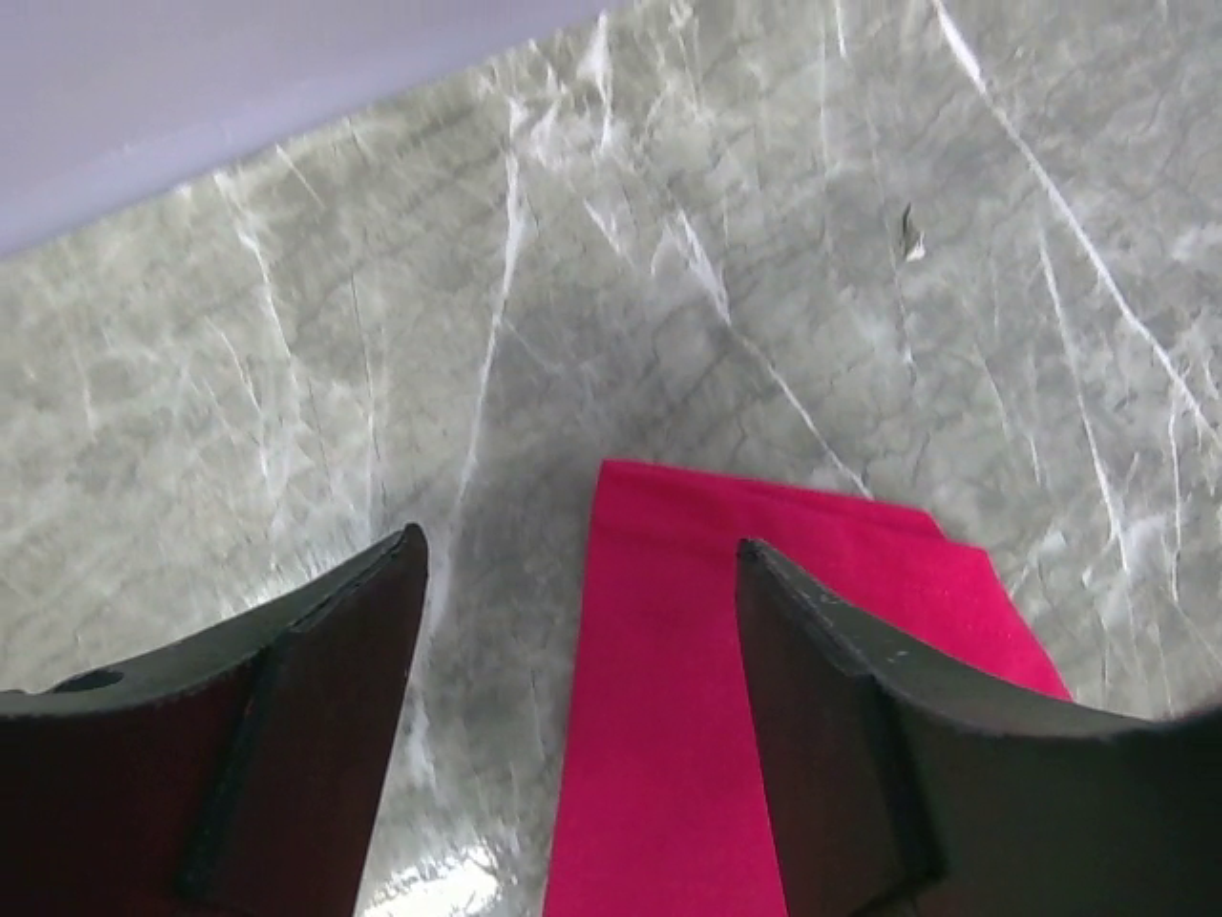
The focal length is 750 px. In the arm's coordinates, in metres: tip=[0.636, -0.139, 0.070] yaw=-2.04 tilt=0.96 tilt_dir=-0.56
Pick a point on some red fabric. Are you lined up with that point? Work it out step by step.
Red fabric: pixel (663, 835)
Where the gripper would land if lowered vertically: (565, 543)
Offset right in the picture: about 0.027 m
Offset up in the picture: about -0.076 m
Picture right, in the arm's axes = (cos(yaw), sin(yaw)) = (cos(-2.04), sin(-2.04)) = (-0.452, -0.892)
Picture up, in the arm's axes = (-sin(yaw), cos(yaw)) = (0.892, -0.452)
Move = offset right * picture right + offset up * picture up = 0.027 * (-0.452, -0.892) + (-0.076) * (0.892, -0.452) = (-0.080, 0.010) m
New position = tip + move = (0.636, -0.139) + (-0.080, 0.010) = (0.556, -0.129) m
Distance to move = sqrt((-0.080)^2 + 0.010^2) = 0.081 m
Lined up (within 0.02 m)? 0.081 >= 0.02, so no
